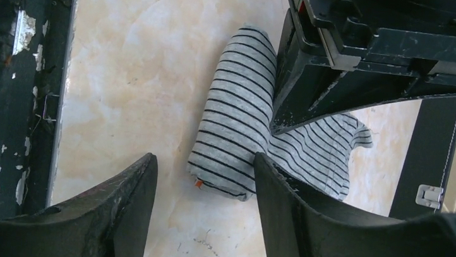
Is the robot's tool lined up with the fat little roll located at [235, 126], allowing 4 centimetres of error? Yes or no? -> yes
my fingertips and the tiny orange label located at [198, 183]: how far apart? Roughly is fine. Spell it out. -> two centimetres
